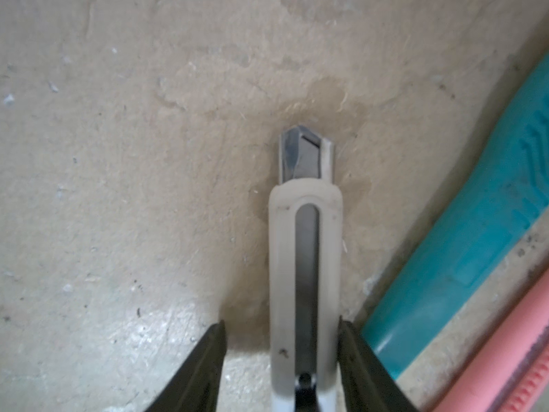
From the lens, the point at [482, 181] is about 9 cm away.
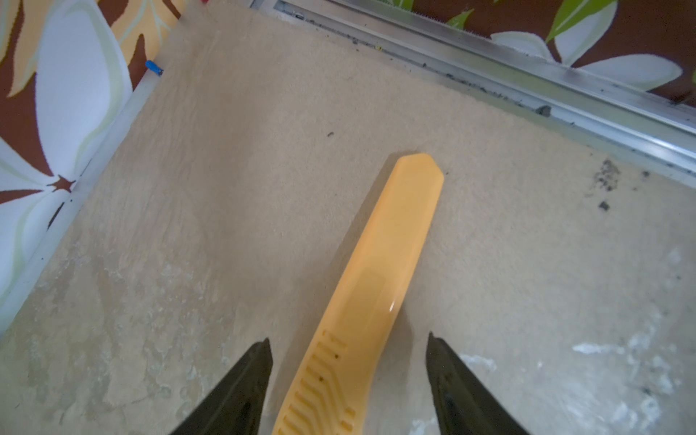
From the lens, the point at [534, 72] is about 17 cm away.
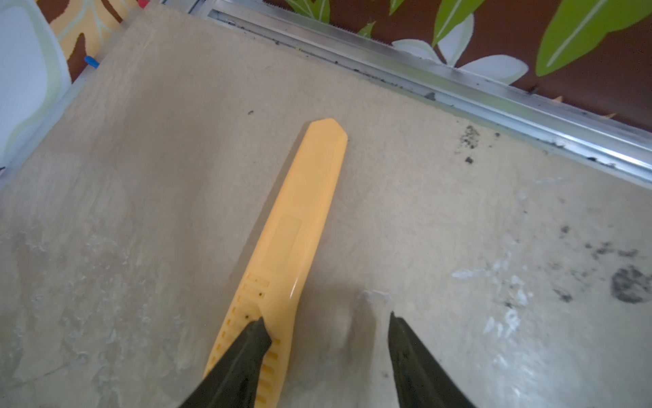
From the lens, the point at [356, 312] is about 11 cm away.
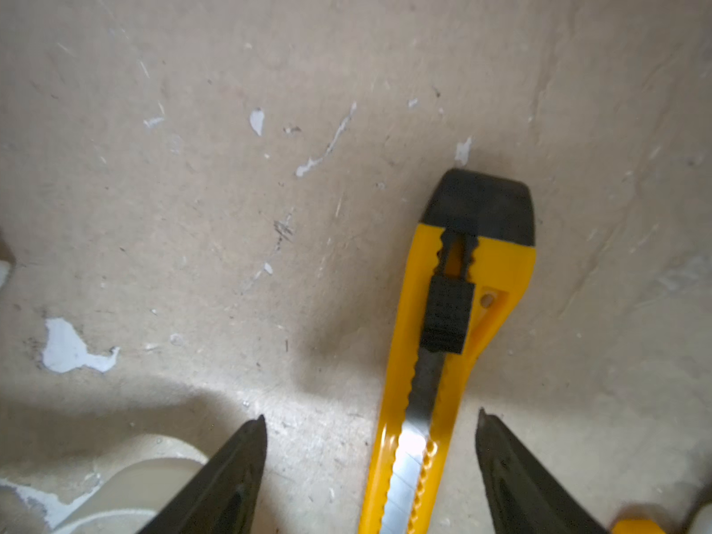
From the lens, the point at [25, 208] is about 12 cm away.
